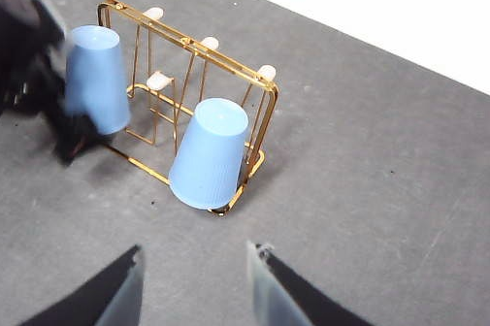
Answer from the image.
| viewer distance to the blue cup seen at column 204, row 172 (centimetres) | 46 |
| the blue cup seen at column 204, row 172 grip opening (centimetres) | 7 |
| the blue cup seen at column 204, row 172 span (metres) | 0.13 |
